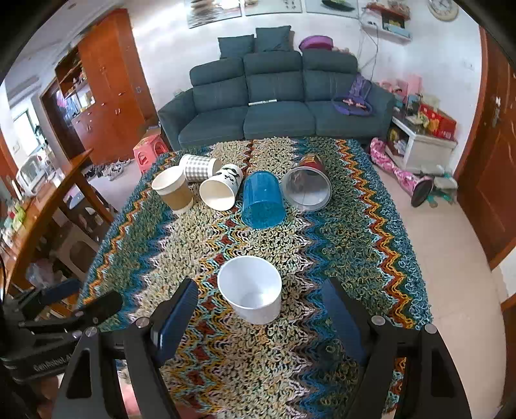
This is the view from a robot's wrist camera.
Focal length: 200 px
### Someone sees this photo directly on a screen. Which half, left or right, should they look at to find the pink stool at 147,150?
left

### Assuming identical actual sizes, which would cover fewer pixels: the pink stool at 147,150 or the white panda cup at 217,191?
the pink stool

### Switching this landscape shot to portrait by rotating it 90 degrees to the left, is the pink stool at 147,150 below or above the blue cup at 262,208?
below

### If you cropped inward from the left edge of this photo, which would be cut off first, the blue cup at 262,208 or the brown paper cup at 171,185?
the brown paper cup

